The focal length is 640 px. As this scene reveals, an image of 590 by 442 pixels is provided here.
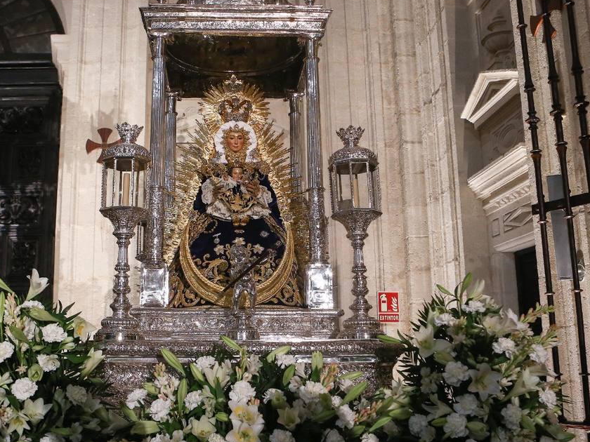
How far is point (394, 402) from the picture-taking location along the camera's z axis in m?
2.13

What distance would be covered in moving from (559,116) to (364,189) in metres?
1.83

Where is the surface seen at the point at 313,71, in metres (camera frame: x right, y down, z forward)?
(0.10, -0.84, 3.62)

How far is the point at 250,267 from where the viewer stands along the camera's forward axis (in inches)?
118

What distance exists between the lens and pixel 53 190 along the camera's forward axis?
5.56m

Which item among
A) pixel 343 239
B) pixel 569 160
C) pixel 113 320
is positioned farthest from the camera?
pixel 343 239

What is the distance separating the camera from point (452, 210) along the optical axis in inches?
178

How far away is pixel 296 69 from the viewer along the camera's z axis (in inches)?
159

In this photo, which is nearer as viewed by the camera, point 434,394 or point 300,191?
point 434,394

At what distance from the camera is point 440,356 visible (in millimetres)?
2149

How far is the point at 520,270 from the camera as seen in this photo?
437 cm

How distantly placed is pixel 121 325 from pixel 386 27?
3.56 meters

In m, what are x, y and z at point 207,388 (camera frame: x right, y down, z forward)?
(-0.28, 0.53, 1.97)

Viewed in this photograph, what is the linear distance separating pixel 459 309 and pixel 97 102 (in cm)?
345

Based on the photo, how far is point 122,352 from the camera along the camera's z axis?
2.56 m

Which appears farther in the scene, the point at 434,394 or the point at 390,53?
the point at 390,53

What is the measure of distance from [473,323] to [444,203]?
243cm

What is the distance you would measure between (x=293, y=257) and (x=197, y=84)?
4.45ft

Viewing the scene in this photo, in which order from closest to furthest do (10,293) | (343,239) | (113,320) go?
(10,293)
(113,320)
(343,239)

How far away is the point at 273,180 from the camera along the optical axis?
3.68m

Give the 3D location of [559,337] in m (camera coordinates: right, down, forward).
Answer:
(1.31, 0.58, 3.30)

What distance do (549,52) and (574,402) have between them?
1701mm

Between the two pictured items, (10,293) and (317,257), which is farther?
(317,257)
